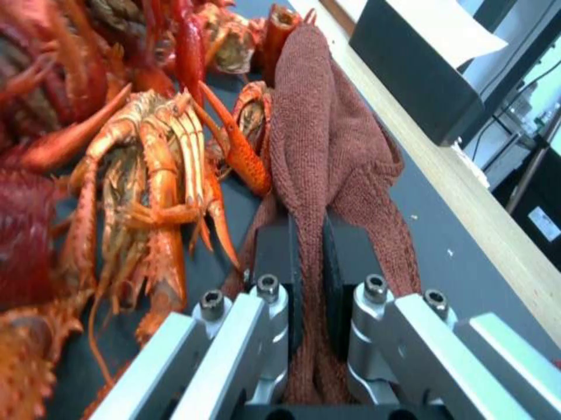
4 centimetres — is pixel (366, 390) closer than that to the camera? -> No.
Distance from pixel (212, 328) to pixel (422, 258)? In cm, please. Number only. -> 17.4
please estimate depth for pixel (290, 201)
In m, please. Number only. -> 0.122
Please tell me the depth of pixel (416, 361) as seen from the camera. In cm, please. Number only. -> 6.8
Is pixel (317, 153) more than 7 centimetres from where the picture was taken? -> Yes.
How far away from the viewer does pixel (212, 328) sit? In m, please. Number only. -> 0.083
